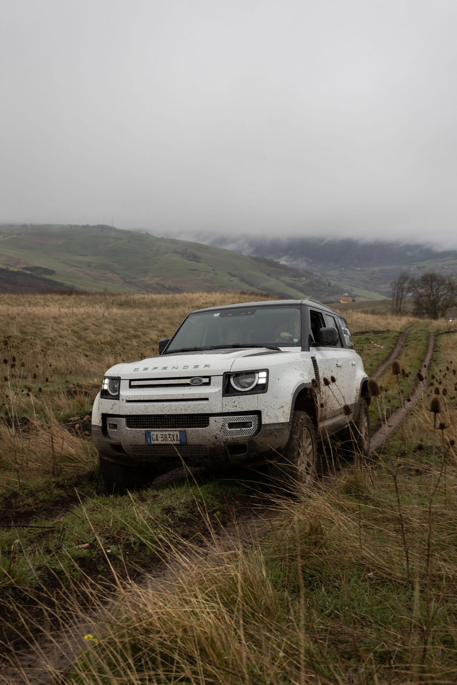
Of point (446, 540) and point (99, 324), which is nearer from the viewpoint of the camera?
point (446, 540)

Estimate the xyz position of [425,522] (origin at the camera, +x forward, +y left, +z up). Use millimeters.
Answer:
(3137, -1276, -1166)

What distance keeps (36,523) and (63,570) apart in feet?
4.85

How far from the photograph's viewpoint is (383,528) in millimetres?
3170

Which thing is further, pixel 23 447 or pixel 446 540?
pixel 23 447

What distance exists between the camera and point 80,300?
127 feet

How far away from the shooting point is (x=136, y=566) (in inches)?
125

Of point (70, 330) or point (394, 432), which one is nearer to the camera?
point (394, 432)

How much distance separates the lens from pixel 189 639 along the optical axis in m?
2.00

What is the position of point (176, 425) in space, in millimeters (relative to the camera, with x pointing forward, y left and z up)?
(4324, 462, -741)

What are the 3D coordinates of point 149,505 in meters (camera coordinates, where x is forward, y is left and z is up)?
(4.28, 0.70, -1.45)

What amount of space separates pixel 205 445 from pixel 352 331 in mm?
29509

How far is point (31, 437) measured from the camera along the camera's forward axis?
6492 millimetres

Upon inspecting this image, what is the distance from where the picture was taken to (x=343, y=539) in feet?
9.89

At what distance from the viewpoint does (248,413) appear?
4.22 metres

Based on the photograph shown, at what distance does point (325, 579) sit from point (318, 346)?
326 cm

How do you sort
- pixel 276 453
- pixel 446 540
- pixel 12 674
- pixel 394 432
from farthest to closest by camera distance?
pixel 394 432 > pixel 276 453 > pixel 446 540 > pixel 12 674

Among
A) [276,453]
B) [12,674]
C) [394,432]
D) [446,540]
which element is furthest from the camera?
[394,432]

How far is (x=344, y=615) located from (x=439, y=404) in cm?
113

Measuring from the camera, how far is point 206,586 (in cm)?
254

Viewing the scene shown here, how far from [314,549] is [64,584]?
5.17 ft

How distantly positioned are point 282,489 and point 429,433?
3.45 metres

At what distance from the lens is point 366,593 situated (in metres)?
2.54
